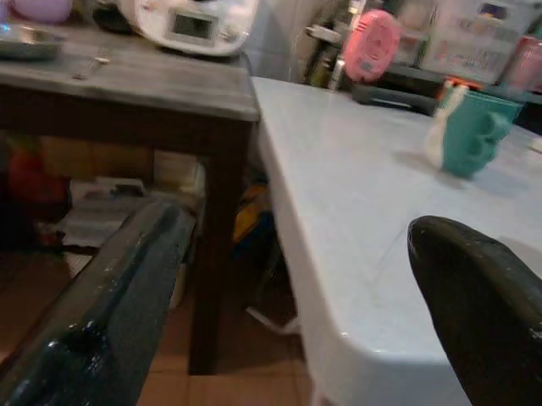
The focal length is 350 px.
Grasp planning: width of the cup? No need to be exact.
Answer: 8 cm
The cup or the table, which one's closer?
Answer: the table
